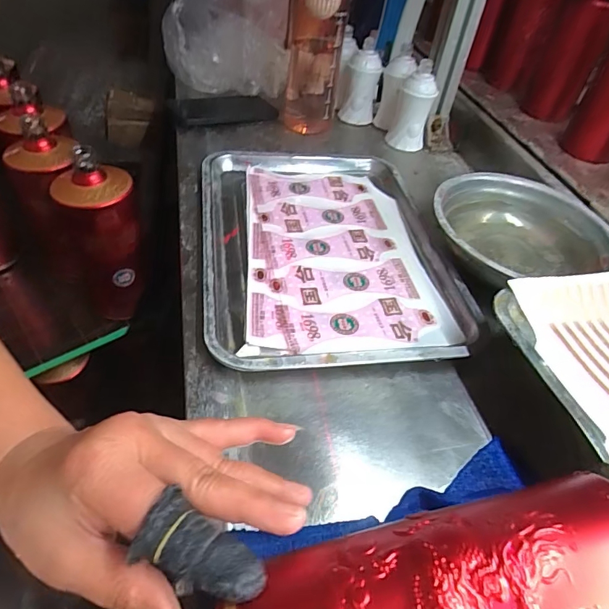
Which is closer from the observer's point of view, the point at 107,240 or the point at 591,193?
the point at 107,240

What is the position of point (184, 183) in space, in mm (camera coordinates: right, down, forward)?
(-149, -151, 546)

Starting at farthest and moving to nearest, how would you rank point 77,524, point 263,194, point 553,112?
point 553,112
point 263,194
point 77,524

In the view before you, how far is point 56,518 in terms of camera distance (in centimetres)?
18.7

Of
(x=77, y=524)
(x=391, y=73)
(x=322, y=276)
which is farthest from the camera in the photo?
(x=391, y=73)

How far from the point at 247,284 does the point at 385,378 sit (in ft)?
0.529

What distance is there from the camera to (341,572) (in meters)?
0.172

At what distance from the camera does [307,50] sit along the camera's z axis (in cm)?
67.2

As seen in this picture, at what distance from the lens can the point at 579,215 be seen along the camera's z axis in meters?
0.517

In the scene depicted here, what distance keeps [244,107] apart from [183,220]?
302 mm

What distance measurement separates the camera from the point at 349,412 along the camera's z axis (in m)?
0.352

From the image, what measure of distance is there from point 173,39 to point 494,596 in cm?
84.4

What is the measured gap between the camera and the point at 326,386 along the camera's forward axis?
367mm

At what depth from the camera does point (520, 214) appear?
0.544m

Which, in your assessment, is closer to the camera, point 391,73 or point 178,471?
point 178,471

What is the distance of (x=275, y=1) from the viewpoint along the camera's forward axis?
71.7cm

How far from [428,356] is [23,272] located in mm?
567

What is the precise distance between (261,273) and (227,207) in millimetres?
127

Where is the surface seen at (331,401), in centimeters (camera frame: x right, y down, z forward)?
(2.2, 7.9, 35.7)

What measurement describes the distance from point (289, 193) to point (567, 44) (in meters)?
0.609

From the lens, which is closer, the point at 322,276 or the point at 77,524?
the point at 77,524

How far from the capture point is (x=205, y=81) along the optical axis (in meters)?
0.743

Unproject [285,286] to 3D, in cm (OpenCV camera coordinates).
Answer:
(-1.9, -1.8, 43.7)
